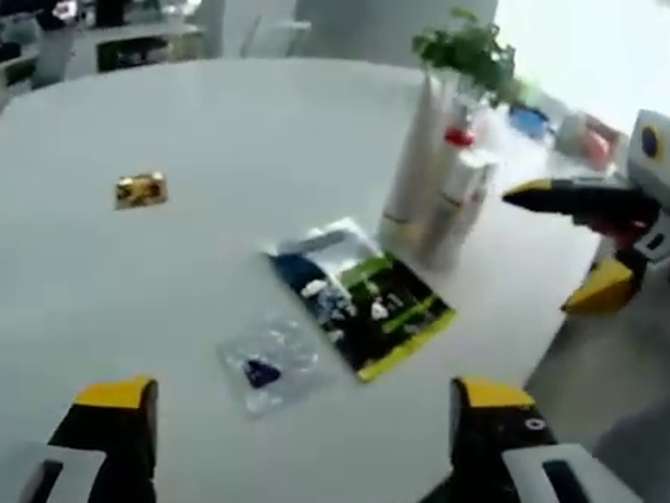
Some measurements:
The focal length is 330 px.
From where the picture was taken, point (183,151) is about 431 millimeters away.
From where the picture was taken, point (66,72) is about 1154 millimeters away.
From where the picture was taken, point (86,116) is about 488 millimeters away.
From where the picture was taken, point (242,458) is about 173 millimeters away.
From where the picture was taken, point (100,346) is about 198 millimeters away.
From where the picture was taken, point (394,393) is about 232 millimeters away.
